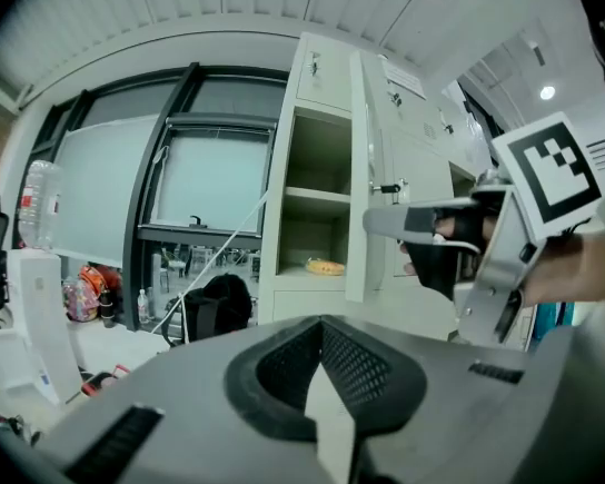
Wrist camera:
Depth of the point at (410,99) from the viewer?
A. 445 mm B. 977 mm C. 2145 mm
A
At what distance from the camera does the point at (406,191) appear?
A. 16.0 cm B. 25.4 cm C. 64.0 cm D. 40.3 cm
D
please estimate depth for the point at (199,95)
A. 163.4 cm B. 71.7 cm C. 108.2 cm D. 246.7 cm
C
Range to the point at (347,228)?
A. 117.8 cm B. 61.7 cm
B
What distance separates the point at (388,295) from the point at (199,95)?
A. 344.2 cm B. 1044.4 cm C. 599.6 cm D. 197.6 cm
D
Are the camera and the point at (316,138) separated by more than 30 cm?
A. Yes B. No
A
